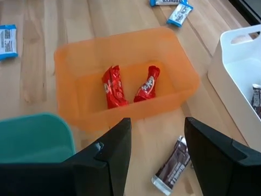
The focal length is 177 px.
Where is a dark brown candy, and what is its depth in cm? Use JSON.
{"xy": [171, 165], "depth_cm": 23.2}
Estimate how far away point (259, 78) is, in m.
0.323
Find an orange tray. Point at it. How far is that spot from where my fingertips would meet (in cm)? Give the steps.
Where the fingertips would meet: at (163, 126), depth ≈ 10.9 cm
Orange tray: at (71, 54), depth ≈ 26.9 cm
Ahead = object depth − fingertip depth = 26.9 − 10.9 = 16.0 cm
Right of the fingertips ≈ -12.5 cm
Down from the fingertips ≈ -8.3 cm
Distance = √(ahead² + right² + down²) = √(16.0² + (-12.5)² + (-8.3)²) = 21.9 cm
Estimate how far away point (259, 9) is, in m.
1.884
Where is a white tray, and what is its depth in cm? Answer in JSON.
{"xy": [233, 60], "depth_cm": 33.5}
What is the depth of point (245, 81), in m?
0.318
